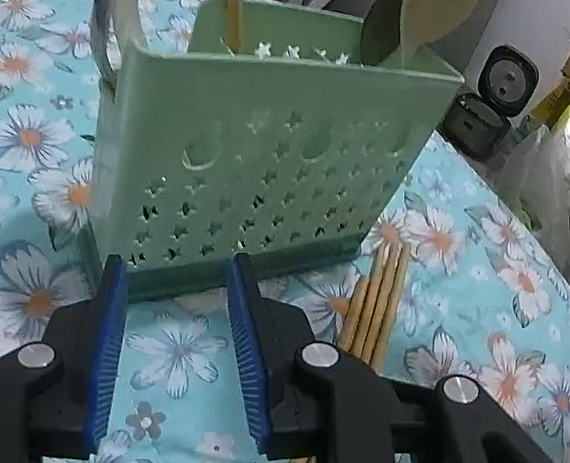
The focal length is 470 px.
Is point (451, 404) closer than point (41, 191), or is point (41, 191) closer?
point (451, 404)

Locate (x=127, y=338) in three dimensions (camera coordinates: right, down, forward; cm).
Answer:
(-7.3, 5.3, 21.5)

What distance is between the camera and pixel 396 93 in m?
0.21

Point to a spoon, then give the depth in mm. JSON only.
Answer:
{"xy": [436, 4], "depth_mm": 229}

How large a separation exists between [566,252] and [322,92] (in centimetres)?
136.7

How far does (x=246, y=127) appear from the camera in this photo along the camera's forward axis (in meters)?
0.18

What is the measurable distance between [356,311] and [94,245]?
6.04 inches

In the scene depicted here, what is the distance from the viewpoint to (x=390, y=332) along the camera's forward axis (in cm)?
27.6

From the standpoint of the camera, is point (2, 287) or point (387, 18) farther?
point (387, 18)

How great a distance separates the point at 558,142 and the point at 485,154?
12.67 inches

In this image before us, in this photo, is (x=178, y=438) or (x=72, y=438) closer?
(x=72, y=438)

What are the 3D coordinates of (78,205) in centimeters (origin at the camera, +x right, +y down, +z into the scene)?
(-12.0, -1.4, 25.6)

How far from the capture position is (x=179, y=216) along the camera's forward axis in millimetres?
204

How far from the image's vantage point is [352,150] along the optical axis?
0.752 ft

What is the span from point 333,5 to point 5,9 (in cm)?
210.8

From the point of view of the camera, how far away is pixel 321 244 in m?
0.29

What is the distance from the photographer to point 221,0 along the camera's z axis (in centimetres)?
19.7

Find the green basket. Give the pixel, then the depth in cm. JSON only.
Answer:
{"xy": [276, 165], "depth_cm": 20.8}

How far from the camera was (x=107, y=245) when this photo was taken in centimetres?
20.4
